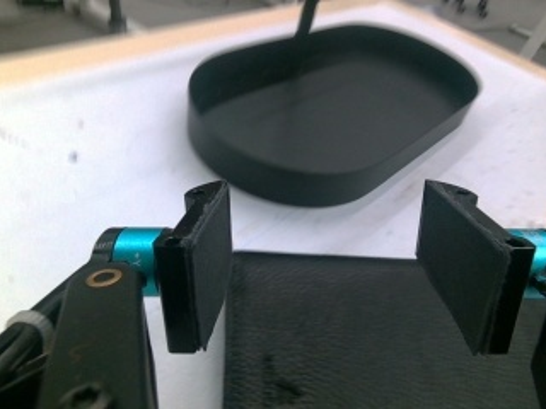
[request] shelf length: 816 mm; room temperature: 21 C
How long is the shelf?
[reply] The shelf is 816 mm long.
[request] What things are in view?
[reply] A dark oval tray with a handle, a dark textured mat, and the two black jaws of a gripper with teal parts.
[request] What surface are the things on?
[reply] A white tabletop
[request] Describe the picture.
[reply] A gripper's open black jaws are over a white tabletop that holds a dark textured mat and a dark oval tray with a handle.
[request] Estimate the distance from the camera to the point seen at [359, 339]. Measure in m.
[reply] Roughly 0.159 m.
